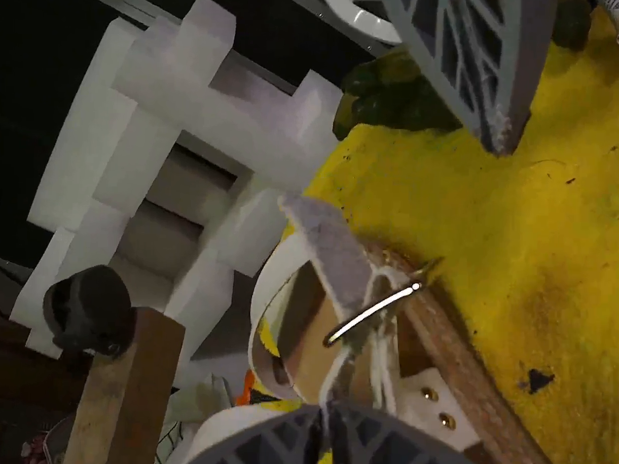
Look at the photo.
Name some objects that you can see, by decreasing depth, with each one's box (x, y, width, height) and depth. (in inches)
white foam block: [164, 250, 70, 114], 42.1 in
white foam block: [28, 19, 112, 212], 39.1 in
white foam block: [10, 229, 65, 101], 38.7 in
white foam block: [205, 175, 82, 102], 38.0 in
white foam block: [92, 99, 87, 117], 33.1 in
green glove: [333, 47, 128, 93], 10.1 in

